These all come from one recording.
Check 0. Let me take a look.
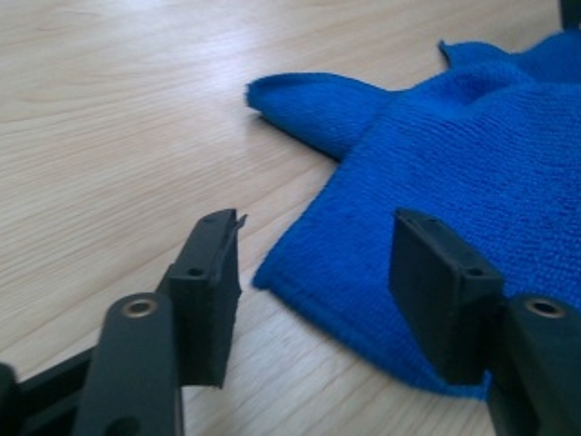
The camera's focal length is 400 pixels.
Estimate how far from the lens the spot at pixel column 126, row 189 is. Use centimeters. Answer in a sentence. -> The spot at pixel column 126, row 189 has a depth from the camera of 14.5 centimetres.
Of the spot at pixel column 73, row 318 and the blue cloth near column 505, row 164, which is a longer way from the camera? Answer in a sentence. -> Of the spot at pixel column 73, row 318 and the blue cloth near column 505, row 164, the one farther from the camera is the blue cloth near column 505, row 164.
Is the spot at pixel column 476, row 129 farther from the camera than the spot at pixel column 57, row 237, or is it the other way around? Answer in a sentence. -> Measured from the camera, the farther of the spot at pixel column 476, row 129 and the spot at pixel column 57, row 237 is the spot at pixel column 476, row 129.
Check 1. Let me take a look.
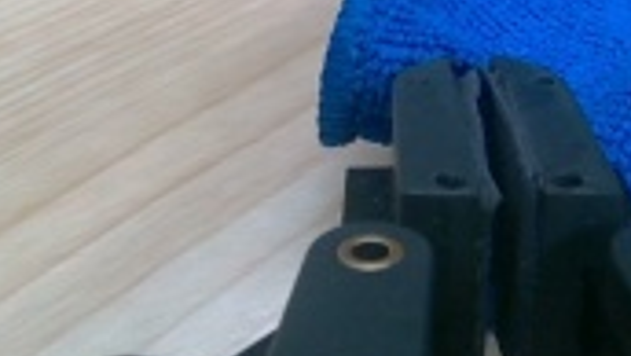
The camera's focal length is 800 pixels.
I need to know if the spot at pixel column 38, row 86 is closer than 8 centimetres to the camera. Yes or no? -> no
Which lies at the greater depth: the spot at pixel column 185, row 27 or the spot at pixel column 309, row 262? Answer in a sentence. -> Of the spot at pixel column 185, row 27 and the spot at pixel column 309, row 262, the more remote from the camera is the spot at pixel column 185, row 27.
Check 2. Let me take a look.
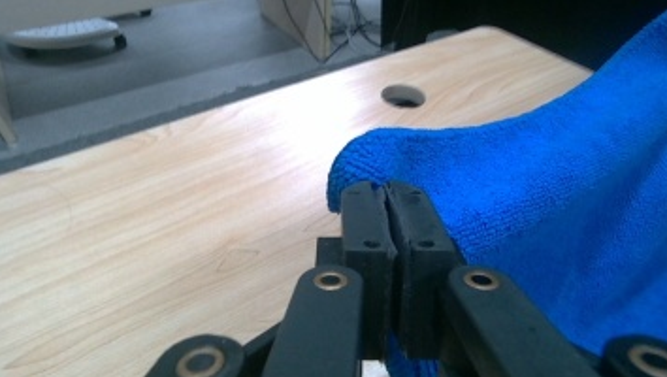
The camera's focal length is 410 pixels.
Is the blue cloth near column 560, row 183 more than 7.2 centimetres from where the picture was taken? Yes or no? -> yes
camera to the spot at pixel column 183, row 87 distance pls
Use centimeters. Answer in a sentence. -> The camera sees the spot at pixel column 183, row 87 at a depth of 152.1 centimetres.
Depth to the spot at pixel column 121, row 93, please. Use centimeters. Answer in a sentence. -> The camera sees the spot at pixel column 121, row 93 at a depth of 147.3 centimetres.
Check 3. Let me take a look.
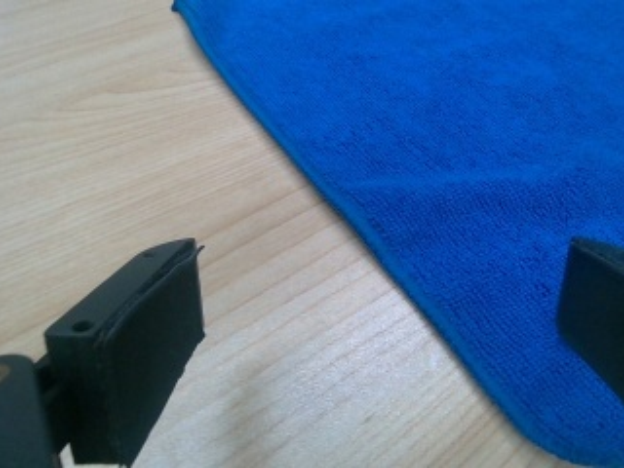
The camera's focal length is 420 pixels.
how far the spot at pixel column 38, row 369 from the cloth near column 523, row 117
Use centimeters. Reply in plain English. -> Straight-line distance, the spot at pixel column 38, row 369 to the cloth near column 523, row 117: 19.3 centimetres.
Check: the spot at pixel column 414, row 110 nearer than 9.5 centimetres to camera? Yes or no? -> no
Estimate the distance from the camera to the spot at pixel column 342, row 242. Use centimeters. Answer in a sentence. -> The spot at pixel column 342, row 242 sits 15.3 centimetres from the camera.
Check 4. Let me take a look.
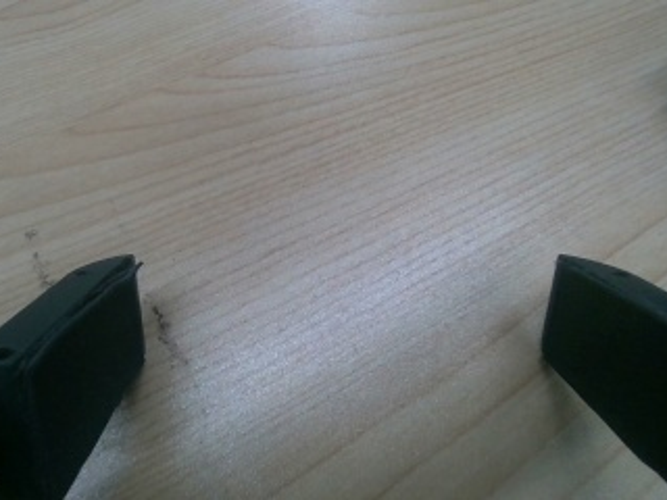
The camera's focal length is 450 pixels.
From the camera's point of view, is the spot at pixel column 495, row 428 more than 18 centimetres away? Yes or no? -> no
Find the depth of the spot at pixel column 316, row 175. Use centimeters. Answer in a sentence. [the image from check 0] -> From where the picture was taken, the spot at pixel column 316, row 175 is about 16.0 centimetres away.
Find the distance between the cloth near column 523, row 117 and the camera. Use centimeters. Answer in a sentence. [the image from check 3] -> The distance from the camera to the cloth near column 523, row 117 is 18.3 centimetres.
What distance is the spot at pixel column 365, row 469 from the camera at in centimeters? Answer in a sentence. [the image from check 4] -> The picture puts the spot at pixel column 365, row 469 at a depth of 9.1 centimetres.
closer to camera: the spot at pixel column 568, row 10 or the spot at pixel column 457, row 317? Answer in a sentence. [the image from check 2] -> Of the spot at pixel column 568, row 10 and the spot at pixel column 457, row 317, the lower depth value goes to the spot at pixel column 457, row 317.
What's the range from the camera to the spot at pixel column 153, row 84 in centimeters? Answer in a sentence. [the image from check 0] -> The spot at pixel column 153, row 84 has a depth from the camera of 18.1 centimetres.
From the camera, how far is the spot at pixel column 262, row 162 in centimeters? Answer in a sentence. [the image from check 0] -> The camera is separated from the spot at pixel column 262, row 162 by 16.1 centimetres.
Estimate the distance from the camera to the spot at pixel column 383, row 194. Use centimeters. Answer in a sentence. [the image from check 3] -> The camera is separated from the spot at pixel column 383, row 194 by 16.1 centimetres.
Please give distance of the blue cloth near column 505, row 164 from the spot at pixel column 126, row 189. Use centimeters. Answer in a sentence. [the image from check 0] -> The 3D distance between the blue cloth near column 505, row 164 and the spot at pixel column 126, row 189 comes to 14.0 centimetres.
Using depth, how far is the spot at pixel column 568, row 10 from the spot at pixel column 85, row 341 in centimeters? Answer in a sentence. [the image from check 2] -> The estimated distance from the spot at pixel column 85, row 341 to the spot at pixel column 568, row 10 is 145.8 centimetres.
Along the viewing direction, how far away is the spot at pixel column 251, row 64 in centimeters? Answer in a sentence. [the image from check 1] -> Looking through the camera, the spot at pixel column 251, row 64 is about 15.0 centimetres away.
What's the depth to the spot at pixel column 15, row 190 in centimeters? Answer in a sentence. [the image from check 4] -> The estimated depth of the spot at pixel column 15, row 190 from the camera is 10.8 centimetres.
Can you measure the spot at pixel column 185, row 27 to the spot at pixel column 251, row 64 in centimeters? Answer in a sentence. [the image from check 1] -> The actual distance between the spot at pixel column 185, row 27 and the spot at pixel column 251, row 64 is close to 1.6 centimetres.
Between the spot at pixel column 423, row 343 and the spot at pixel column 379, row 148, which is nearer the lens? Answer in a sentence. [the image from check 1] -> Between the spot at pixel column 379, row 148 and the spot at pixel column 423, row 343, the one more in the foreground is the spot at pixel column 423, row 343.
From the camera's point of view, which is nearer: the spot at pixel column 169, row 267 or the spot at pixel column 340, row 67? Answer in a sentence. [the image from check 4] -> Between the spot at pixel column 169, row 267 and the spot at pixel column 340, row 67, the lens is nearest to the spot at pixel column 169, row 267.
